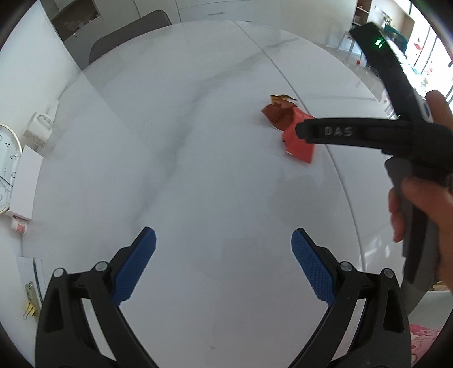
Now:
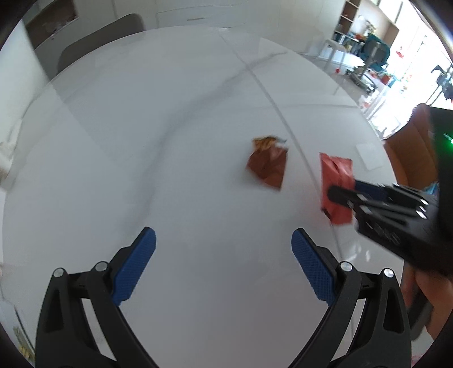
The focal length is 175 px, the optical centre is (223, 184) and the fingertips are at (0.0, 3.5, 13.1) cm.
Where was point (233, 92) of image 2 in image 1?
[249, 71]
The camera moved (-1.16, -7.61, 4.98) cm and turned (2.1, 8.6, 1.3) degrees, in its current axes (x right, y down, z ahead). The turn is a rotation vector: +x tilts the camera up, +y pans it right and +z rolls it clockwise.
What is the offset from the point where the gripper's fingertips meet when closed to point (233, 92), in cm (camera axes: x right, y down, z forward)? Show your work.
In image 1: (249, 71)
Lens distortion: too large to triangulate
Depth by eye ≈ 26.8 cm
Right of the camera ≈ 1.7 cm
Down from the camera ≈ -15.5 cm
Offset = (right, down, depth) - fingertips = (1.7, -15.5, 26.8) - (0.0, 3.5, 13.1) = (1.7, -19.0, 13.7) cm
Would the fingertips close on that exact spot? no
